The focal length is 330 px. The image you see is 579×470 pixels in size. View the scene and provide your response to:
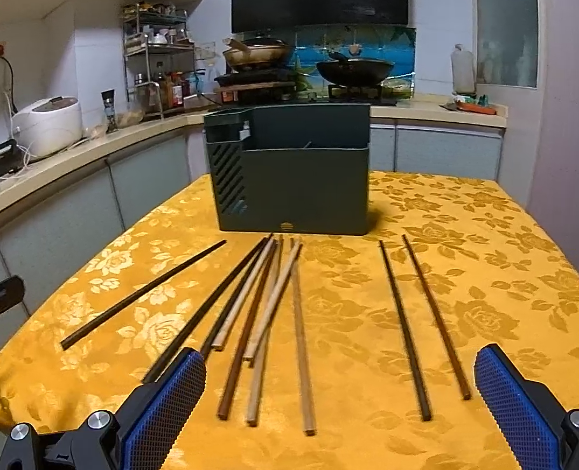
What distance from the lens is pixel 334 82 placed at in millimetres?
1252

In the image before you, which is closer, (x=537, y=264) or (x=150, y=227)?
(x=537, y=264)

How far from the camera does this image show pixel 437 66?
136.0 cm

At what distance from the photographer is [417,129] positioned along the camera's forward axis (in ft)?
3.37

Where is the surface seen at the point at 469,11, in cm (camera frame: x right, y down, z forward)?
(81.8, -113.0, 117.1)

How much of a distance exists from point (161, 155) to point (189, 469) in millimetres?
1145

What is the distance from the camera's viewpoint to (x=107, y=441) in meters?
0.06

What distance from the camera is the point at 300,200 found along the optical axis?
42.1 cm

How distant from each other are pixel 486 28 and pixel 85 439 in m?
1.66

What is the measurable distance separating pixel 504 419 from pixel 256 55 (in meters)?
1.43

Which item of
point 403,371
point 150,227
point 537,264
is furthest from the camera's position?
point 150,227

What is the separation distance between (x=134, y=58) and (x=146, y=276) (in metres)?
1.42

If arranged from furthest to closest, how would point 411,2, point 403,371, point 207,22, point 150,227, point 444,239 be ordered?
point 207,22 > point 411,2 > point 150,227 > point 444,239 > point 403,371

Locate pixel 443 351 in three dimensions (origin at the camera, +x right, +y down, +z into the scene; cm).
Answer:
(11.9, 9.2, 23.0)

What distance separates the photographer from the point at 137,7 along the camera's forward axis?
1.13 meters

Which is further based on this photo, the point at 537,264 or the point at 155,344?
the point at 537,264

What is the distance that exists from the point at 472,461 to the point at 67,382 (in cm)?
32.0

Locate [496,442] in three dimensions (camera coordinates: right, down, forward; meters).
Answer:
(0.126, 0.131, 0.147)

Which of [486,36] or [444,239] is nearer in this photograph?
[444,239]

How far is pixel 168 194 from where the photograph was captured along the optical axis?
1205 millimetres

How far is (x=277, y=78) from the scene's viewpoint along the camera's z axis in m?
1.22

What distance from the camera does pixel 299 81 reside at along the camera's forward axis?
1.59m

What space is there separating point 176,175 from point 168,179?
6.1 cm
